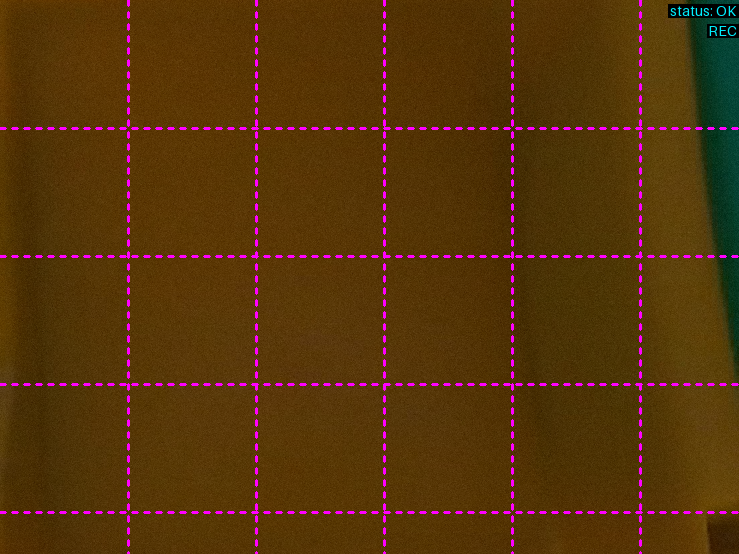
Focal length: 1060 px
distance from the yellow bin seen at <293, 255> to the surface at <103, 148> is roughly 45 mm
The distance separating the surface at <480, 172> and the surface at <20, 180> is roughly 92 mm.
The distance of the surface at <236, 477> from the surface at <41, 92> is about 88 mm.
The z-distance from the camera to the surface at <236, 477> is 206 mm.
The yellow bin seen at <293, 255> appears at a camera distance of 215 mm.
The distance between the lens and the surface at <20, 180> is 204 mm.
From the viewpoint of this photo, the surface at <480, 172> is 220 mm away.
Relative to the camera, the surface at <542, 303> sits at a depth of 200 mm.
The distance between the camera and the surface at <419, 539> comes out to 206 mm.
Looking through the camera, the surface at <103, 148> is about 216 mm away.
